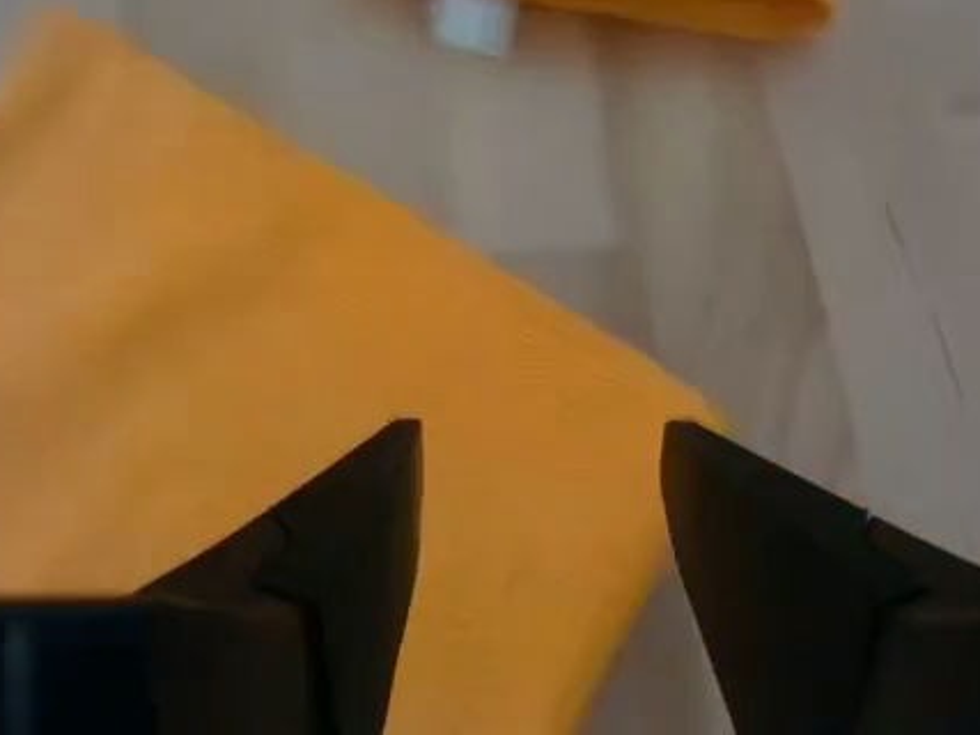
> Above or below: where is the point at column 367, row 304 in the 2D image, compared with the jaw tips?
above
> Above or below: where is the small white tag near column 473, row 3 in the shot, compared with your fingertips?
above
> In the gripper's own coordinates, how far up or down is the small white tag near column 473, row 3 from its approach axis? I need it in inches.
up: 2.8 inches
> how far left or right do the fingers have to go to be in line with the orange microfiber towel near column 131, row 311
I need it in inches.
left: 3.7 inches
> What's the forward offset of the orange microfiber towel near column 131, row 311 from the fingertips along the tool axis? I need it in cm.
roughly 6.5 centimetres
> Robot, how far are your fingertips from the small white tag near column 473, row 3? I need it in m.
roughly 0.148 metres
